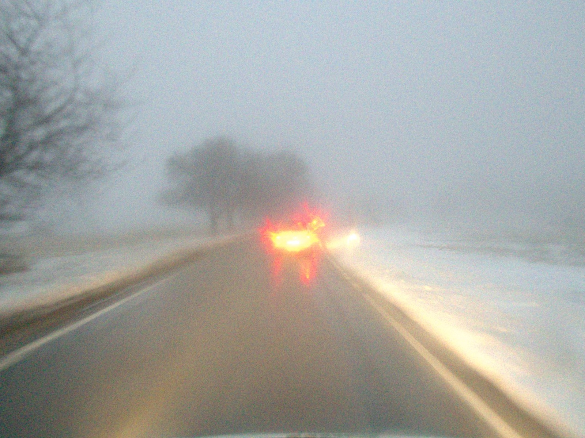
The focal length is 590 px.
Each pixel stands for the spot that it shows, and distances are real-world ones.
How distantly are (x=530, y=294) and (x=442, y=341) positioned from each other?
17.9 feet

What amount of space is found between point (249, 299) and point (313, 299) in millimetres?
1181

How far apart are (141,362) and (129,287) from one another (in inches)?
269

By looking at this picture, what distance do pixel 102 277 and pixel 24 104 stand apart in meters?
4.01

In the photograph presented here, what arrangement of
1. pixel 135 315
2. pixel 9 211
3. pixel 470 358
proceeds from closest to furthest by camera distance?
1. pixel 470 358
2. pixel 135 315
3. pixel 9 211

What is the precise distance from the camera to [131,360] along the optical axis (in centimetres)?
634

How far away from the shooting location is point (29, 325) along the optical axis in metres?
8.38

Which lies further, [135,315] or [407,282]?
[407,282]

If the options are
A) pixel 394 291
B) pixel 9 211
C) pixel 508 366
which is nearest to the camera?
pixel 508 366

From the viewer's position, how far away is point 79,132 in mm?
14451

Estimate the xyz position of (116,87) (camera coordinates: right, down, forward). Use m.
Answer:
(-4.38, -3.13, 14.74)

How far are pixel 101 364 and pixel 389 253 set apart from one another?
64.2 feet

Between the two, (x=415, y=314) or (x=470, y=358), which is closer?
(x=470, y=358)

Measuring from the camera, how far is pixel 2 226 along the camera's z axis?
14.3 metres

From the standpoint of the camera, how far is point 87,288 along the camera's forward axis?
40.6 feet

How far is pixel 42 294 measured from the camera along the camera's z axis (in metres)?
10.7

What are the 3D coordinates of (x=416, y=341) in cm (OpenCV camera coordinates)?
(157, 148, 746)

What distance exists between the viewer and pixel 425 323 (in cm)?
857

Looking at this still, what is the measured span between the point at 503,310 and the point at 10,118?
35.4 ft

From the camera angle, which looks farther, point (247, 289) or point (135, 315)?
point (247, 289)

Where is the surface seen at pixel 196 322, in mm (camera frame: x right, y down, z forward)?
(-1375, 1413, 8507)

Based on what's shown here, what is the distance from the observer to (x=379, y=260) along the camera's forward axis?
67.5 ft

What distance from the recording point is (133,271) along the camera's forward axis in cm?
1627
